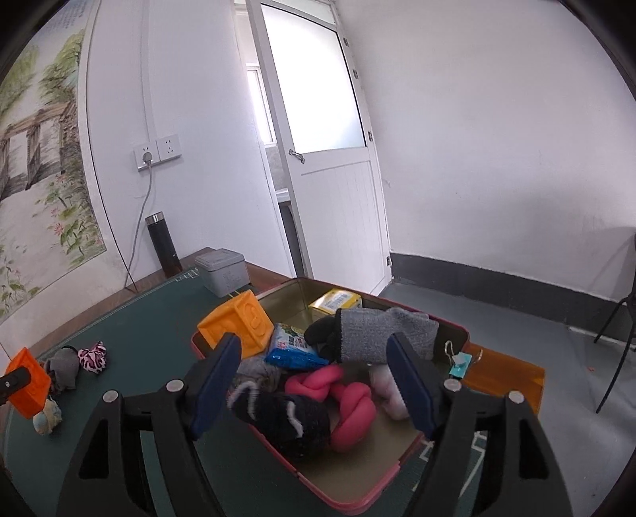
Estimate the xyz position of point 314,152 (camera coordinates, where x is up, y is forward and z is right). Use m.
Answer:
(0.537, 1.017, 0.006)

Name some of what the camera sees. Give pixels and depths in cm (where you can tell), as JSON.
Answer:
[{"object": "pink knot", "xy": [345, 401], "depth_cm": 17.0}, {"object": "red tin", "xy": [357, 497]}, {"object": "black sock", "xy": [286, 417], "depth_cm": 13.6}, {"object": "amber tray", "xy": [512, 378]}, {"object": "grey glove", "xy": [381, 334], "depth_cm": 20.7}, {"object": "blue packet", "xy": [294, 346], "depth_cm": 22.2}]

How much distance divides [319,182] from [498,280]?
1.21 m

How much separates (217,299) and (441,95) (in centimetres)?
145.9

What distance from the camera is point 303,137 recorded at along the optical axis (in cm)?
101.4

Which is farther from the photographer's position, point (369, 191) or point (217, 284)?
point (369, 191)

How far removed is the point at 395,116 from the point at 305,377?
154.9cm

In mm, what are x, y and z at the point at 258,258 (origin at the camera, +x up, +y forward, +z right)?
(55, 1036, -235)

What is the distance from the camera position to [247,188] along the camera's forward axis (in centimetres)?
93.7

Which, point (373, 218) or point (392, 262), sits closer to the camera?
point (373, 218)

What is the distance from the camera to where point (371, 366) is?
20.8 centimetres

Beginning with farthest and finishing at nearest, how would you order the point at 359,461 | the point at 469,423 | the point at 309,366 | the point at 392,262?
the point at 392,262 > the point at 309,366 > the point at 359,461 > the point at 469,423

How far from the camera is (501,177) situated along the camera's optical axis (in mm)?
942

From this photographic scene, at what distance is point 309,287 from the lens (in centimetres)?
34.8

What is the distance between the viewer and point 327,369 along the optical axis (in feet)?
0.67

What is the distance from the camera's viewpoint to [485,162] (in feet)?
3.19

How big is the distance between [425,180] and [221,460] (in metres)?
1.55

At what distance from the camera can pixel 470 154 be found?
1022 millimetres
